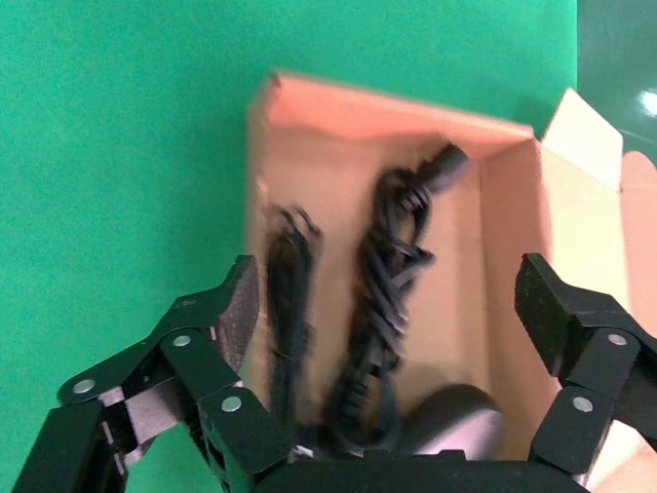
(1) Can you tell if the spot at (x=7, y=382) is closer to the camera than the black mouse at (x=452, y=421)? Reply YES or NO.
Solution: YES
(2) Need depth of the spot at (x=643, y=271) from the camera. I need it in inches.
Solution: ~15.2 inches
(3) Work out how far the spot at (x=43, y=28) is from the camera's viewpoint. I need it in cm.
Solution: ~22.8 centimeters
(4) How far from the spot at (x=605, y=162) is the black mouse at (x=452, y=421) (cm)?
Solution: ~26.5 centimeters
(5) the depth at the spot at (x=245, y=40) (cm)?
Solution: ~26.8 centimeters
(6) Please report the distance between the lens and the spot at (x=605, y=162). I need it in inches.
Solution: ~14.6 inches
